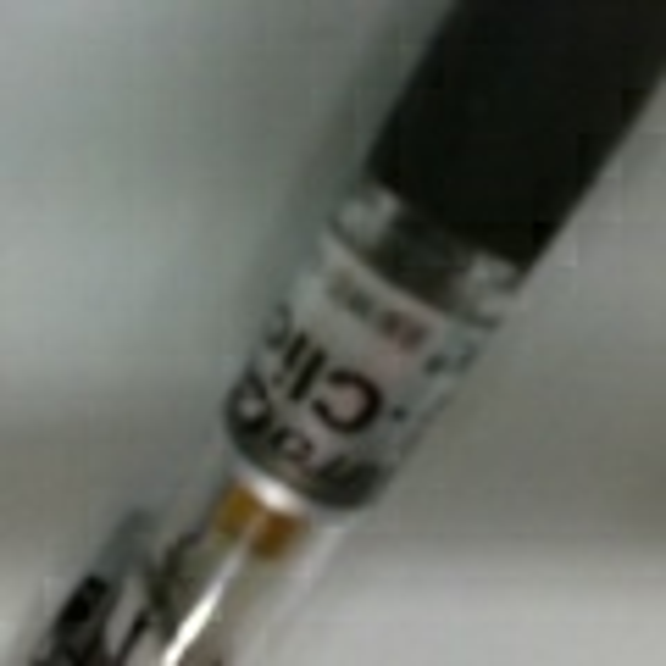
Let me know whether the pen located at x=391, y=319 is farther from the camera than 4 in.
no
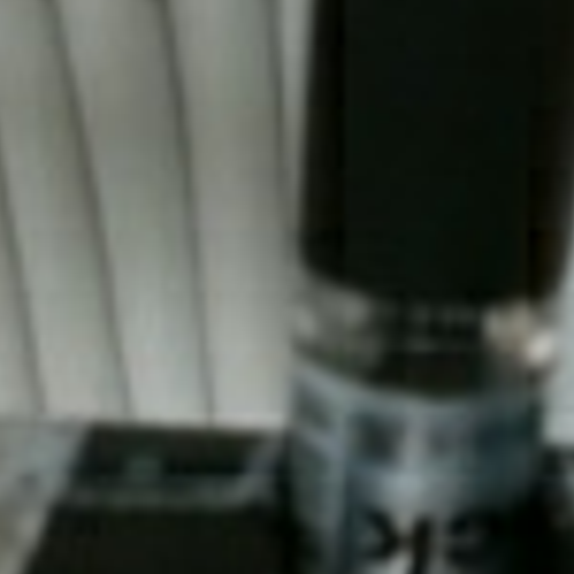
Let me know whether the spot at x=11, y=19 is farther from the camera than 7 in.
no
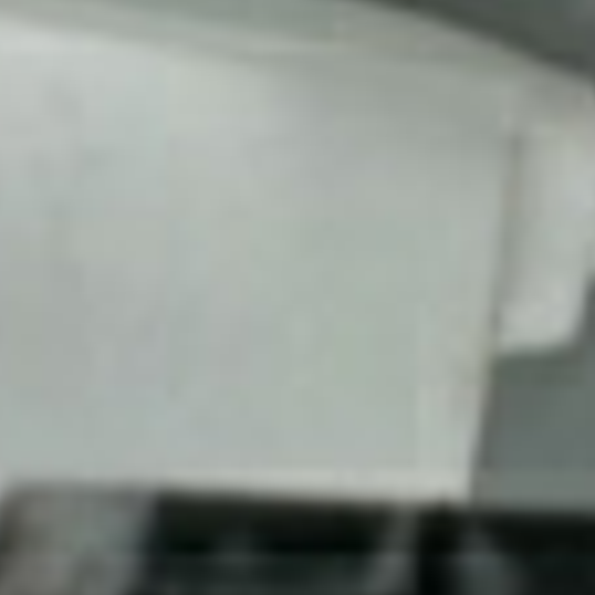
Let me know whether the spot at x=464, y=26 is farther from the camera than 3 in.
yes
